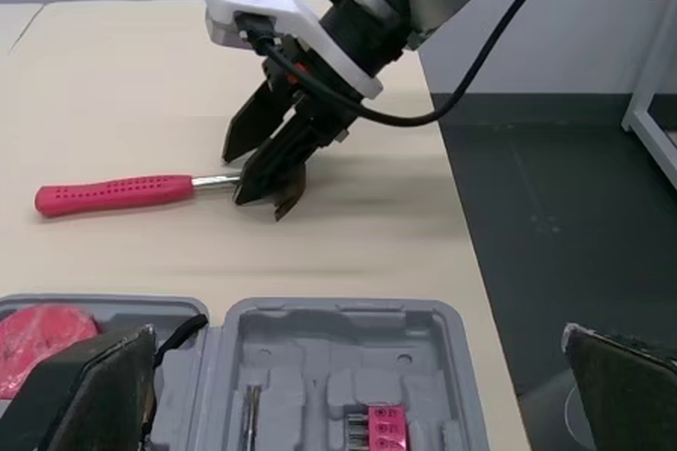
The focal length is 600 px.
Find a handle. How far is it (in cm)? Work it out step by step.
Pixel: (56, 201)
Endpoints: (35, 202), (192, 188)
Size in pixels = sqrt((192 - 35)**2 + (202 - 188)**2) = 158 px
Actual size ~ 9.9 cm
Distance = focal length * actual size / size in pixels = 600 * 9.9 / 158 = 37.6 cm
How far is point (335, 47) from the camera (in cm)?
32.7
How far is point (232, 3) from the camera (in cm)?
29.9
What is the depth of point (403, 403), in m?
0.273
